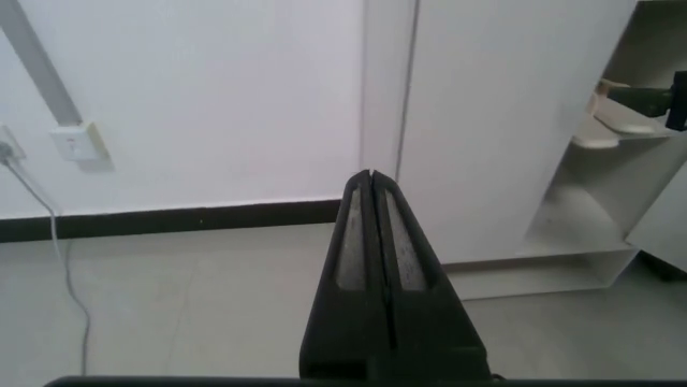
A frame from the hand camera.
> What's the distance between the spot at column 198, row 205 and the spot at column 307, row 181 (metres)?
around 0.228 m
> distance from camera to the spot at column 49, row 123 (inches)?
around 22.8 in
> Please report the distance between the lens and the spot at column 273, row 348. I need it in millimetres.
around 579 mm
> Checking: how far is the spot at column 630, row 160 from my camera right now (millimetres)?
around 565 mm
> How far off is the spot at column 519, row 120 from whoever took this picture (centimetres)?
around 40.4 cm
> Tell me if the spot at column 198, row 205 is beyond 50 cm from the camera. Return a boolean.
true
